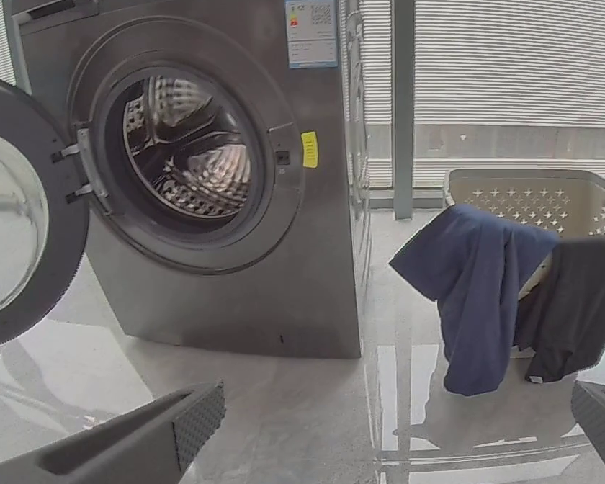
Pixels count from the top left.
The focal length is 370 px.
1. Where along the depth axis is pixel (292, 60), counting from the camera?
47.6 cm
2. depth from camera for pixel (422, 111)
120.8 cm
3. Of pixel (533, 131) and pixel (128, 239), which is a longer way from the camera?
pixel (533, 131)
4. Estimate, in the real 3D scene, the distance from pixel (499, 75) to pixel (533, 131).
25.3 cm
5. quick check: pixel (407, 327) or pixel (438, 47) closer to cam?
pixel (407, 327)
